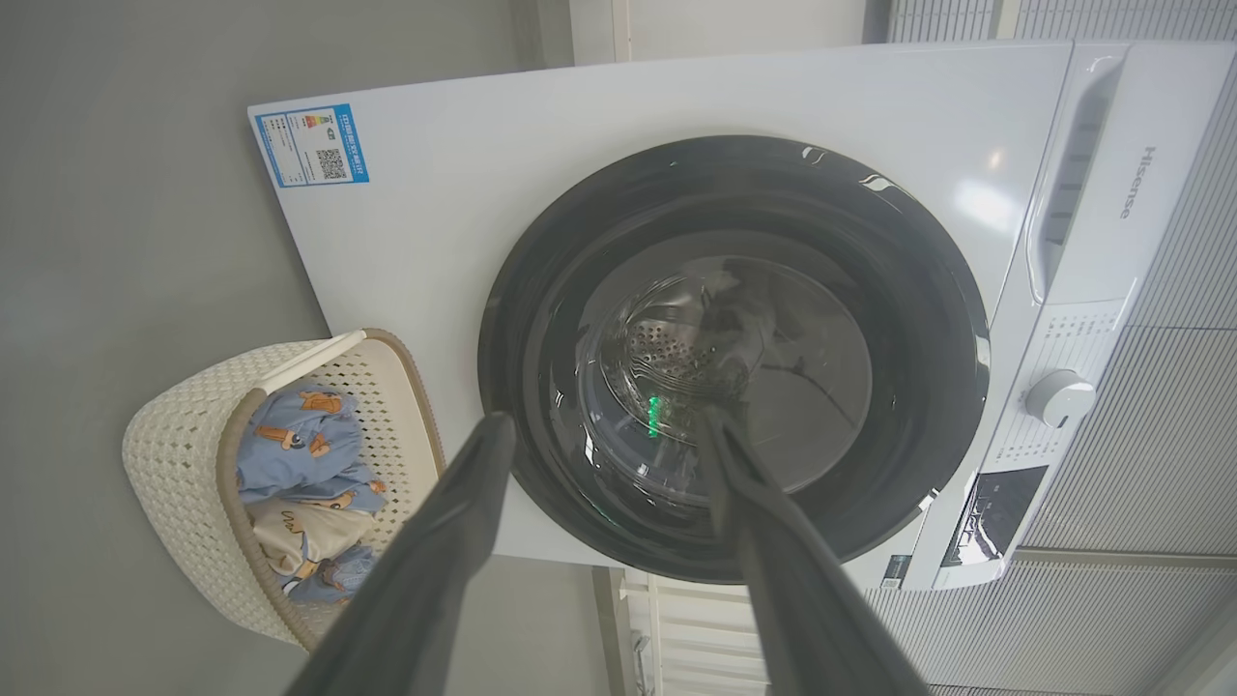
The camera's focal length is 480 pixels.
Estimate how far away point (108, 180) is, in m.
0.346
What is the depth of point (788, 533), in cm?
7.0
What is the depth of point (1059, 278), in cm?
40.5
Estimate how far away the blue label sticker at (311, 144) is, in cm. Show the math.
True size ~ 6.7 cm
Opposite edges: (307, 109), (316, 184)
Size in the image = sqrt((316 - 307)**2 + (184 - 109)**2) = 76 px
Distance from the camera = focal length * true size / size in the image = 480 * 6.7 / 76 = 42.3 cm
